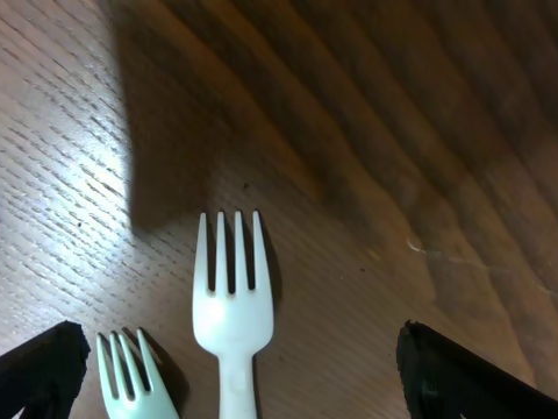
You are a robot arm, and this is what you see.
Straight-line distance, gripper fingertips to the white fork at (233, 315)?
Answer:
around 0.027 m
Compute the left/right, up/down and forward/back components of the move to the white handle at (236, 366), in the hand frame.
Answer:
right: 0.000 m, down: 0.039 m, forward: 0.028 m
